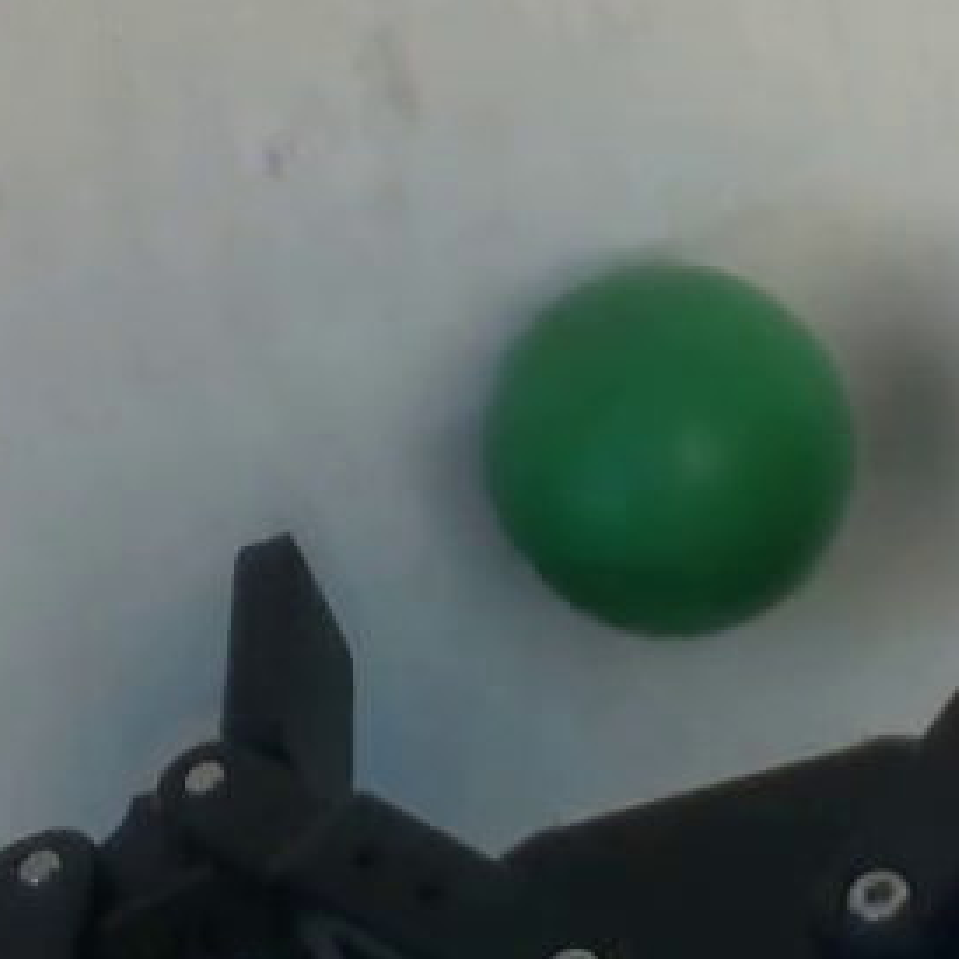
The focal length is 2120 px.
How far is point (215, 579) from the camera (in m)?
0.292
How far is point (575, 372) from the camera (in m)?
0.242
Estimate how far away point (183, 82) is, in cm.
24.8
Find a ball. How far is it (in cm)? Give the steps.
Position in the image: (666, 449)
Opposite edges: (538, 316), (801, 578)
Apparent span = √((801 - 538)² + (578 - 316)²) = 371 px
Actual span ≈ 4.4 cm
Depth = focal length · actual span / apparent span = 2120 · 4.4 / 371 = 25.1 cm
